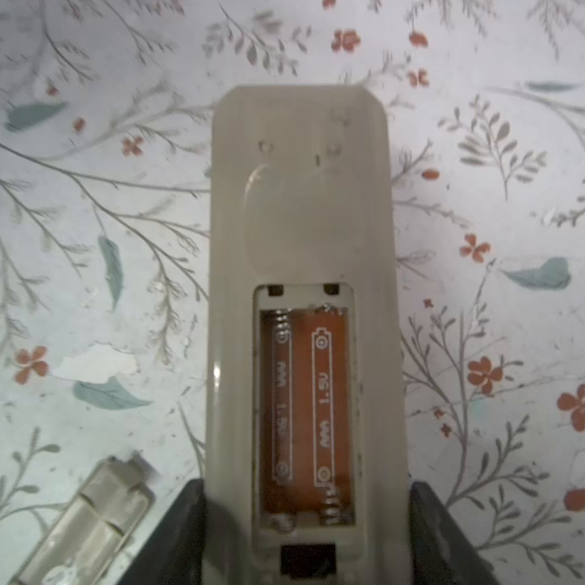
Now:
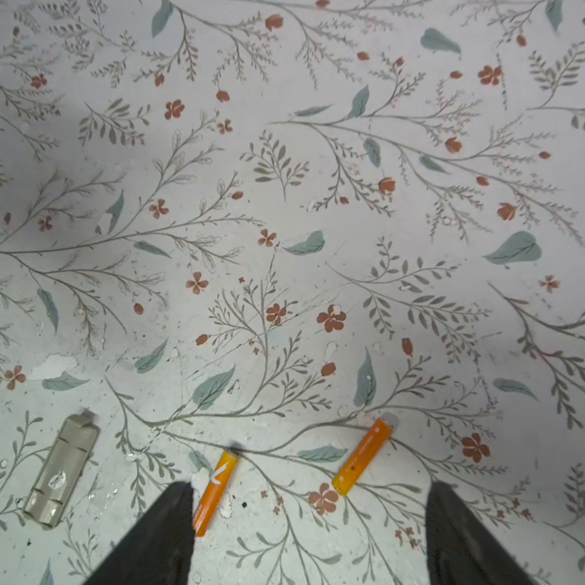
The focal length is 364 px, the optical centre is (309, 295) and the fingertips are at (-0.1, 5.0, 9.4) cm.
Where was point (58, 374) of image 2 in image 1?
[102, 379]
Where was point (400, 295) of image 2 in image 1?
out of view
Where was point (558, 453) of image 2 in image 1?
out of view
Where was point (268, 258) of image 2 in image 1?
[475, 281]
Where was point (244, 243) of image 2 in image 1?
[436, 248]
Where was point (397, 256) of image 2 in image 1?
out of view
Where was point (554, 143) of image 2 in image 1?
out of view
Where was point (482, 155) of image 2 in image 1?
out of view
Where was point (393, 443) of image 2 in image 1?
out of view
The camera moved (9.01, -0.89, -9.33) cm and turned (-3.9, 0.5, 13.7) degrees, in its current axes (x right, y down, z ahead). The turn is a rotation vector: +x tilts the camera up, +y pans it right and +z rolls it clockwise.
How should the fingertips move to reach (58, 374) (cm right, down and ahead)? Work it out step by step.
Same point in image 1: (102, 379)
Lens distortion: small
With the camera's turn undone = (102, 379) rotated by (3.9, -0.5, -13.7) degrees = (124, 400)
Shift in x = 124 - 58 = 66 px
Pixels from centre = 124 - 309 = -185 px
Depth = (focal length * move right - pixels from centre * move ahead) / shift = (364 * 9.01 - (-185) * (-9.33)) / 66 = (3279.64 - 1726.05) / 66 = 1553.59 / 66 = 23.5 cm
Right of the camera ≈ -16.2 cm
Down from the camera ≈ 4.8 cm
From the fingertips = (right, down, depth) - fingertips = (-16.2, 4.8, 23.5) - (-0.1, 5.0, 9.4) = (-16.1, -0.2, 14.1) cm
Between the fingers? no
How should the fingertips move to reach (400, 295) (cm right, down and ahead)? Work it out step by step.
Same point in image 1: out of view, so can't triangulate
Depth by eye ≈ 22.8 cm
Right of the camera = (x - centre x) * depth / focal length = (400 - 309) * 22.8 / 364 = 5.7 cm
Down from the camera = (y - centre y) * depth / focal length = (295 - 295) * 22.8 / 364 = 0.0 cm
From the fingertips = (right, down, depth) - fingertips = (5.7, 0.0, 22.8) - (-0.1, 5.0, 9.4) = (5.8, -5.0, 13.4) cm
Between the fingers? no
